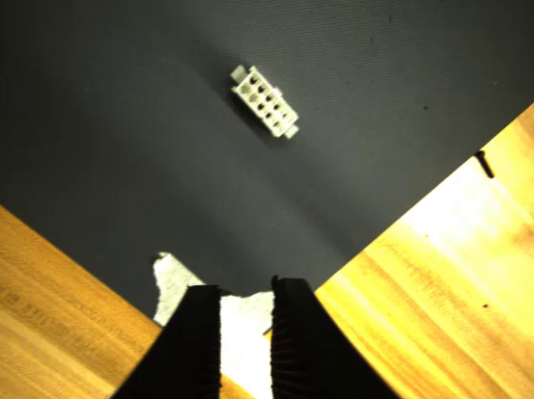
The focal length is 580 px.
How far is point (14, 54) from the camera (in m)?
0.215
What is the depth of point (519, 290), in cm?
27.0
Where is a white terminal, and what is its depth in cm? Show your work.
Pixel: (262, 96)
Opposite edges: (236, 68), (295, 133)
Span in pixels = √((295 - 236)² + (133 - 68)²) = 88 px
Real span ≈ 3.3 cm
Distance = focal length × real span / span in pixels = 580 × 3.3 / 88 = 21.8 cm
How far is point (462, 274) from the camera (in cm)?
26.4
